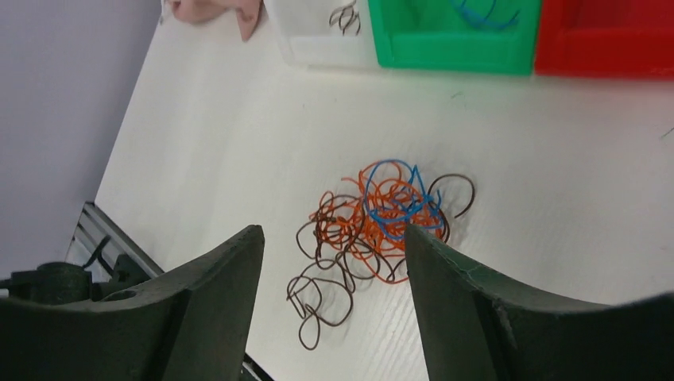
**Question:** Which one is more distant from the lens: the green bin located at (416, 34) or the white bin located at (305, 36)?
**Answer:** The white bin.

